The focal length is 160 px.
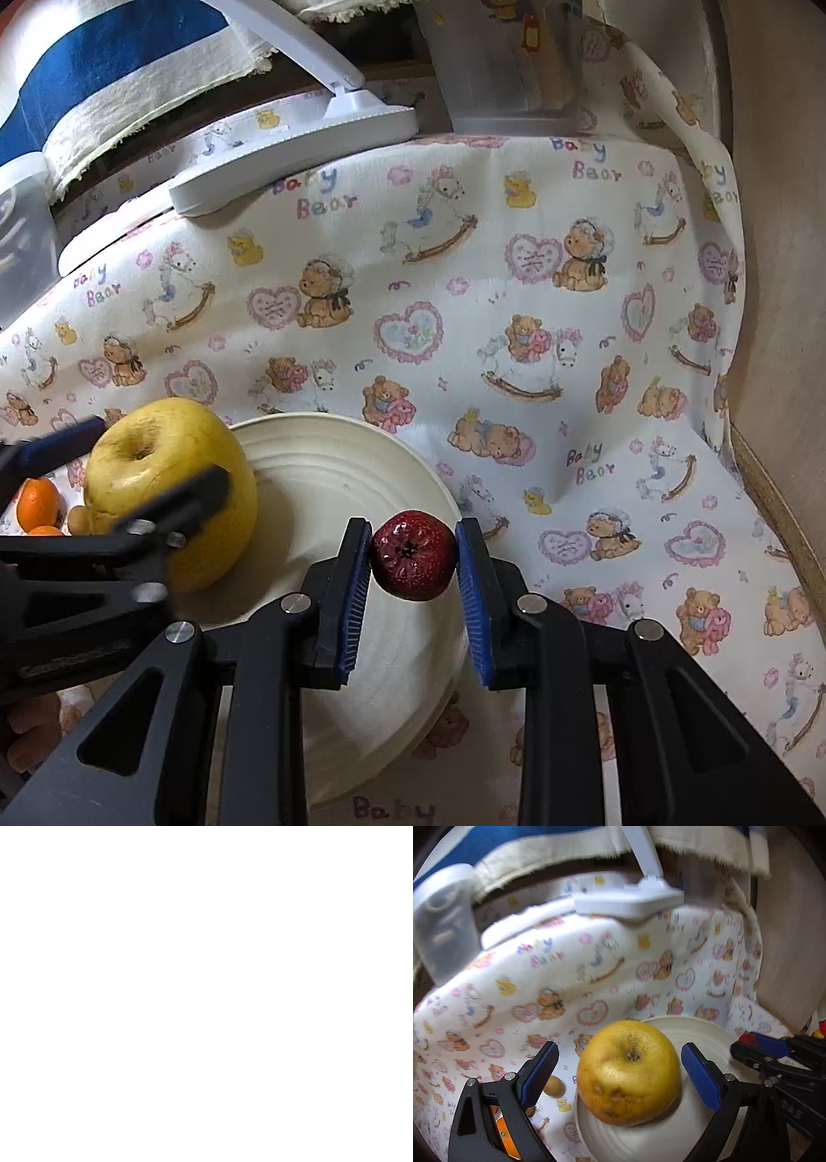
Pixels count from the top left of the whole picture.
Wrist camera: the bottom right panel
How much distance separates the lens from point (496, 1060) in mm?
143

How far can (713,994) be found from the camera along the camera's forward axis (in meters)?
0.21

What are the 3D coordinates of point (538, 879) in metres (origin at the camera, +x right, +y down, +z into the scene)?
(-0.113, -0.168, 0.155)

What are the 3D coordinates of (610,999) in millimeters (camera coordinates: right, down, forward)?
(-9, 1, 169)

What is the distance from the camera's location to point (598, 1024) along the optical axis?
0.593ft

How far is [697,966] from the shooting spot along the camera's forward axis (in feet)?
0.66

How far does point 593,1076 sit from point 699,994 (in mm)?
192

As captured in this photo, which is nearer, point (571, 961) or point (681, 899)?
point (571, 961)

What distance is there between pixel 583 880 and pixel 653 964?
0.16m

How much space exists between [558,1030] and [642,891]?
169mm

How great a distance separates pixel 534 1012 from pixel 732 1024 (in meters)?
0.30

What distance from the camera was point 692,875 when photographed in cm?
15.8

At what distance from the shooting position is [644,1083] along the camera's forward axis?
0.09m

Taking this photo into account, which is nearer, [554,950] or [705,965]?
[554,950]

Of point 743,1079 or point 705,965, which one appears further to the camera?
point 705,965

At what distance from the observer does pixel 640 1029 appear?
0.12 metres

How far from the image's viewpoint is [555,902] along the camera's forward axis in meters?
0.14
